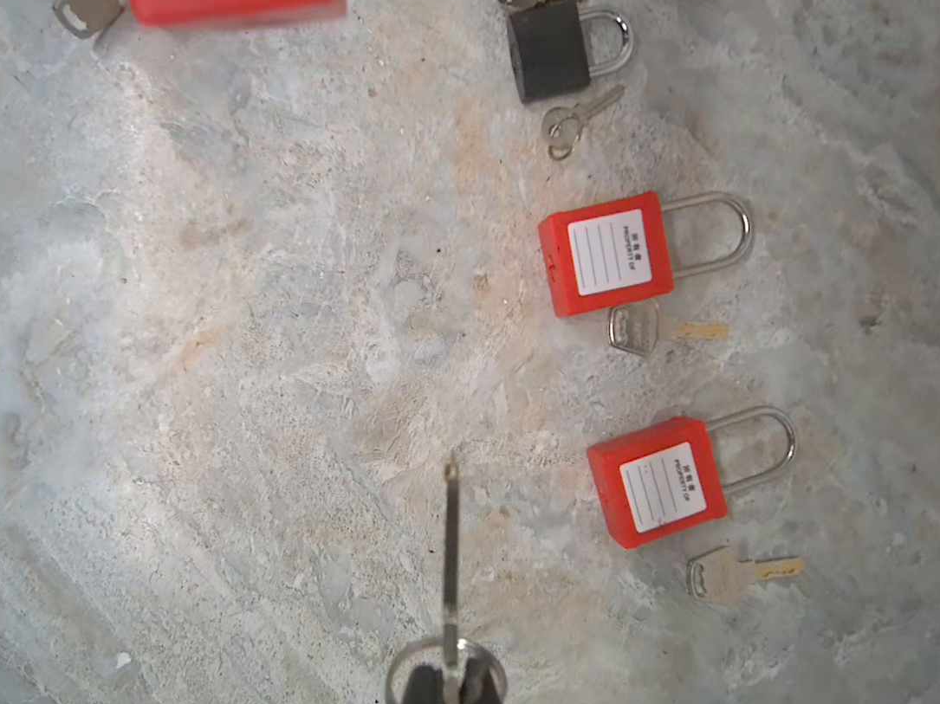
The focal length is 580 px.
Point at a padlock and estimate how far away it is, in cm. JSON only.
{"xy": [663, 489], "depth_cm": 23.8}
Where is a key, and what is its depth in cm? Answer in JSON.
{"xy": [639, 327], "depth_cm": 25.3}
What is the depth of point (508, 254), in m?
0.25
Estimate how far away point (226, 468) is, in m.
0.25
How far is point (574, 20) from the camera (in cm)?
23.9
